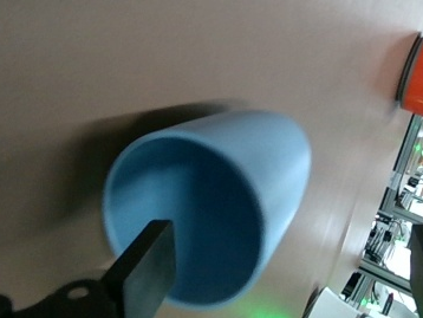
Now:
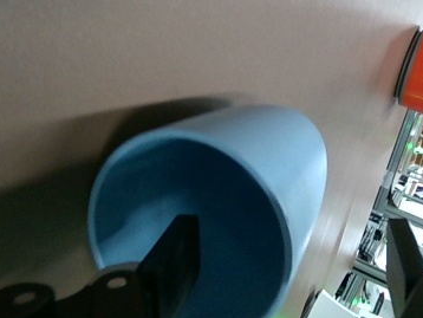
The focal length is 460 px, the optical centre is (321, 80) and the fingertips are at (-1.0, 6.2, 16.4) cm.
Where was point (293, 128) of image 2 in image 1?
[280, 131]
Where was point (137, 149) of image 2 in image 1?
[143, 146]
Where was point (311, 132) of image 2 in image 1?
[296, 135]
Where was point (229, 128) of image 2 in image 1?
[223, 130]
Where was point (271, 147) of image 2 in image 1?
[258, 148]
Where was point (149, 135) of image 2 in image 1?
[153, 135]
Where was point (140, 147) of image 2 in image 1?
[145, 144]
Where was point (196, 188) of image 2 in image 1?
[193, 183]
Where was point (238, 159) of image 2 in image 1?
[228, 158]
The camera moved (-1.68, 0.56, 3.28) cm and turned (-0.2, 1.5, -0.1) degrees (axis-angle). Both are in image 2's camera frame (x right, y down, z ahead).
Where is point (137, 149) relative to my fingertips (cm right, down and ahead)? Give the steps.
Match in image 1: (143, 146)
Lens distortion: small
With the camera's turn undone = (143, 146) rotated by (0.2, -1.5, 0.1) degrees = (129, 145)
Disparity in x = 129 - 137 = -8 px, too small to triangulate
Estimated depth ≈ 16.7 cm
Right of the camera = (x - centre x) × depth / focal length = (137 - 321) × 16.7 / 460 = -6.7 cm
Down from the camera = (y - centre y) × depth / focal length = (149 - 80) × 16.7 / 460 = 2.5 cm
Offset = (right, down, depth) - fingertips = (-6.7, 2.5, 16.7) - (-1.0, 6.2, 16.4) = (-5.7, -3.7, 0.3) cm
Between the fingers? no
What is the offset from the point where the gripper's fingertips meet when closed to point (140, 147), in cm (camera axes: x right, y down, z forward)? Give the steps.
Match in image 1: (145, 144)
Lens distortion: small
With the camera's turn undone = (145, 144) rotated by (0.2, -1.5, 0.1) degrees = (131, 143)
Disparity in x = 131 - 140 = -9 px, too small to triangulate
Estimated depth ≈ 16.6 cm
Right of the camera = (x - centre x) × depth / focal length = (140 - 321) × 16.6 / 460 = -6.5 cm
Down from the camera = (y - centre y) × depth / focal length = (147 - 80) × 16.6 / 460 = 2.4 cm
Offset = (right, down, depth) - fingertips = (-6.5, 2.4, 16.6) - (-1.0, 6.2, 16.4) = (-5.5, -3.8, 0.2) cm
Between the fingers? no
